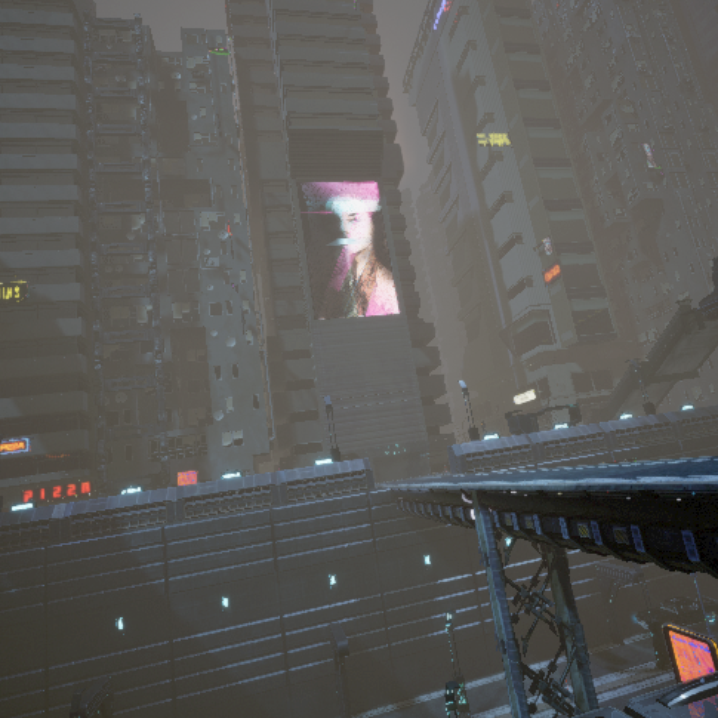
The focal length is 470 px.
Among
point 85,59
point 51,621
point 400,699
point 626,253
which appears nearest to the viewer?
point 51,621

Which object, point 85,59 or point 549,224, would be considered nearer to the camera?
point 85,59

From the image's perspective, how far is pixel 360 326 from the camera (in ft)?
146

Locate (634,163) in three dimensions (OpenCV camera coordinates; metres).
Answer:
(36.44, -25.74, 61.70)

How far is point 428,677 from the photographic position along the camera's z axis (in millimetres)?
27664

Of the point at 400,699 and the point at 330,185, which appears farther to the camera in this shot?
the point at 330,185

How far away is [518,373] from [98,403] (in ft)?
158

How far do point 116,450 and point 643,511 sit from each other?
3990 centimetres

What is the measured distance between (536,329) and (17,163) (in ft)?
180

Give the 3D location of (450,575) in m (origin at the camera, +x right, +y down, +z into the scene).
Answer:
(5.85, 13.68, 29.40)

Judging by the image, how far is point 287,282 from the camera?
47523 millimetres

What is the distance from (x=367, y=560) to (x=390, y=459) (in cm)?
1367

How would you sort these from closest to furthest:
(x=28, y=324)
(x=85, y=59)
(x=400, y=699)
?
(x=400, y=699) < (x=28, y=324) < (x=85, y=59)

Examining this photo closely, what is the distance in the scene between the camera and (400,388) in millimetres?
43478

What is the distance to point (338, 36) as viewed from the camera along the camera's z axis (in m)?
48.9

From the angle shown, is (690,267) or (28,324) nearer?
(28,324)

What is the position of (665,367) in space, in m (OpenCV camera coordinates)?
(25.99, 0.77, 39.05)

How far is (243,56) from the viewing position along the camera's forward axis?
53.5 metres

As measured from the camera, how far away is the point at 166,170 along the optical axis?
46840 mm

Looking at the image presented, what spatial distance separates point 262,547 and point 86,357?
897 inches

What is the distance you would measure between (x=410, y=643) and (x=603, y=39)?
82.6m

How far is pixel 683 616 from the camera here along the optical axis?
93.5ft

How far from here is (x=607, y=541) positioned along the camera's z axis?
1075 centimetres
